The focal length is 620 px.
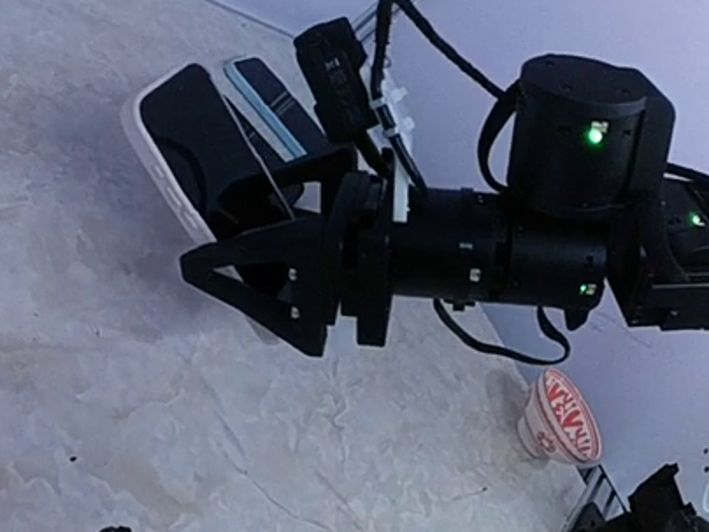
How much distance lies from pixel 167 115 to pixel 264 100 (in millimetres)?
340

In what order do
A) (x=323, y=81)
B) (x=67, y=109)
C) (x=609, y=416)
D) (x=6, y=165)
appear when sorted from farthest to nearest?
1. (x=609, y=416)
2. (x=67, y=109)
3. (x=6, y=165)
4. (x=323, y=81)

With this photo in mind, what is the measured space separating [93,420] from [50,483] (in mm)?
44

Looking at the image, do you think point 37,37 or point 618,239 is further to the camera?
point 37,37

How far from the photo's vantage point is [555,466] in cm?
66.5

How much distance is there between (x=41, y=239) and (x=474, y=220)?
235 millimetres

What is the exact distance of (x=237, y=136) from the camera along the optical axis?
31.9 centimetres

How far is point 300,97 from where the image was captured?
28.74 inches

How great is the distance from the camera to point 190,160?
287mm

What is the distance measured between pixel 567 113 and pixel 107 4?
447 millimetres

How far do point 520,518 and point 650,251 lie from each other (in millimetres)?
358

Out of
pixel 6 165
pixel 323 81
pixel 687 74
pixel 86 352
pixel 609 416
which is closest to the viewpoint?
pixel 323 81

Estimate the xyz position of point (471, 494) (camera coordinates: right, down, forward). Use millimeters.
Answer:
(98, 195, 500)

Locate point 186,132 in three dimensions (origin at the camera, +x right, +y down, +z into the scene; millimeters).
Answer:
(-82, -64, 289)

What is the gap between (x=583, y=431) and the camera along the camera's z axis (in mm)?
651

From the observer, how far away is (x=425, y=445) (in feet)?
1.616

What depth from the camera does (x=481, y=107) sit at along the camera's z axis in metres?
0.847

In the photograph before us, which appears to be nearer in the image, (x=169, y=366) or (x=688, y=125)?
(x=169, y=366)

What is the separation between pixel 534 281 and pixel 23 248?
268 mm

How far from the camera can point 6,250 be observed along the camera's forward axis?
0.296 meters

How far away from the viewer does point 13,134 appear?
34.1 cm

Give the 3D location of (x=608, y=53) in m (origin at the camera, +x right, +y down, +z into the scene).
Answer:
(0.338, -0.286, 0.751)

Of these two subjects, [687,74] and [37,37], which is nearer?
[37,37]
